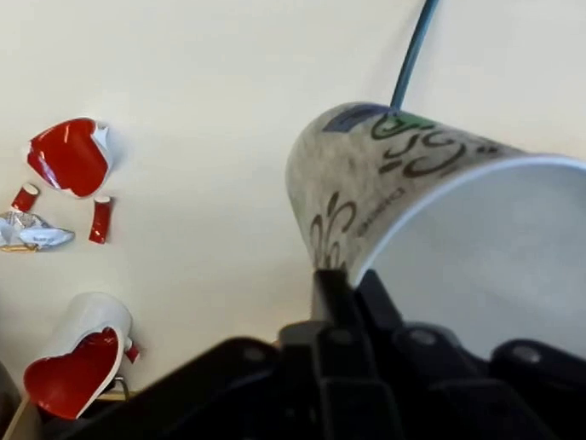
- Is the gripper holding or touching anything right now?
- Yes, its black fingers are at the rim of a paper cup with dark swirly patterns.
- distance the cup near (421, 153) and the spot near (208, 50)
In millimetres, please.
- Straight line: 384mm.
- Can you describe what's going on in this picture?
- A black gripper is at a tilted, patterned paper cup above a pale surface, with broken red and white ceramic pieces and a crumpled shiny wrapper off to the left.
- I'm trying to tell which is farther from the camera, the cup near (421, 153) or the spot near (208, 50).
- the spot near (208, 50)
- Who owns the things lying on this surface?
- Can't tell from the photo.
